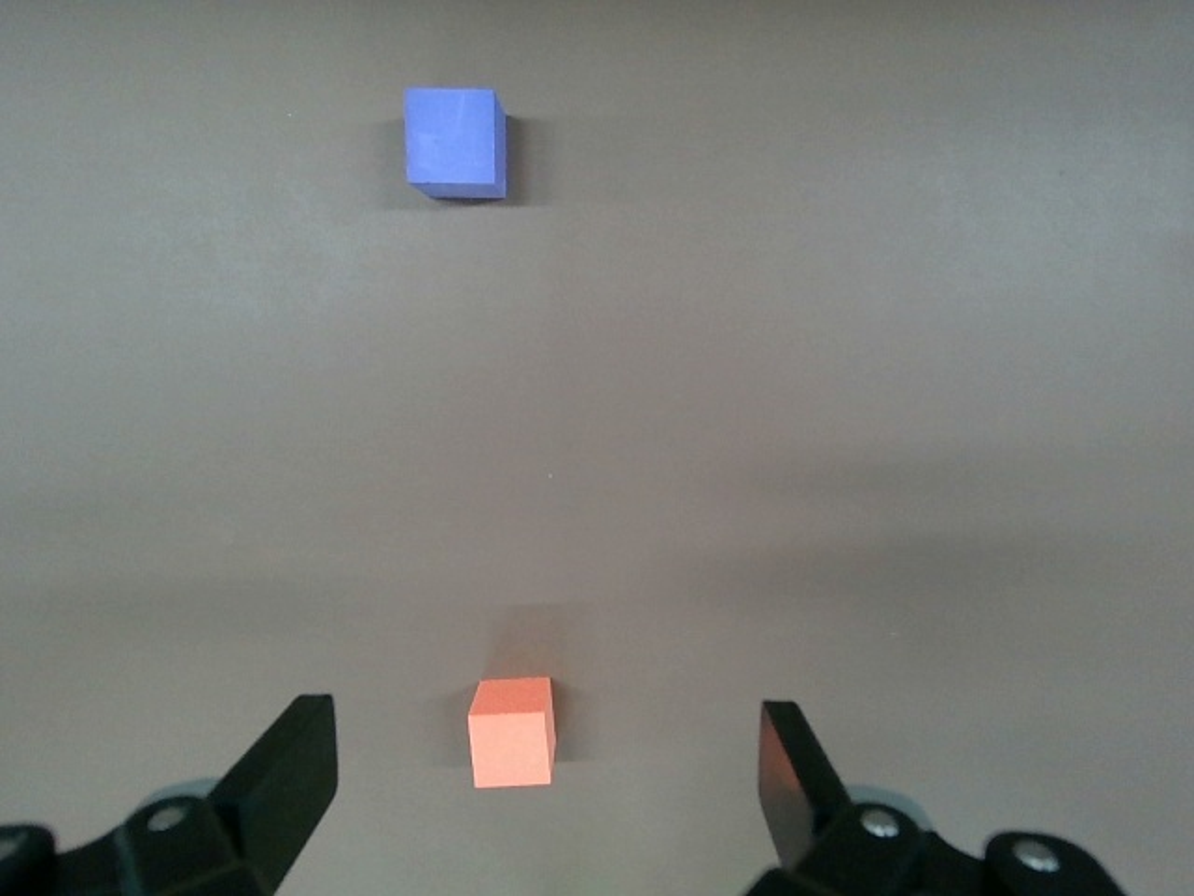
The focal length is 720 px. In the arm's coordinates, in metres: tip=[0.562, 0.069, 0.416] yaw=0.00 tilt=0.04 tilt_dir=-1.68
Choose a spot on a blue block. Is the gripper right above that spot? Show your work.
Blue block: pixel (454, 122)
Where the gripper would land: (585, 444)
Offset right in the image ~ -0.080 m
Offset up in the image ~ 0.225 m
Image right, in the arm's axes = (cos(yaw), sin(yaw)) = (cos(0.00), sin(0.00)) = (1.000, 0.000)
Image up, in the arm's axes = (-sin(yaw), cos(yaw)) = (0.000, 1.000)
Move = offset right * image right + offset up * image up = -0.080 * (1.000, 0.000) + 0.225 * (0.000, 1.000) = (-0.080, 0.225) m
Target = tip + move = (0.562, 0.069) + (-0.080, 0.225) = (0.482, 0.294) m
Length of the move = sqrt((-0.080)**2 + 0.225**2) = 0.239 m
Lined up (within 0.02 m)? 0.239 >= 0.02, so no
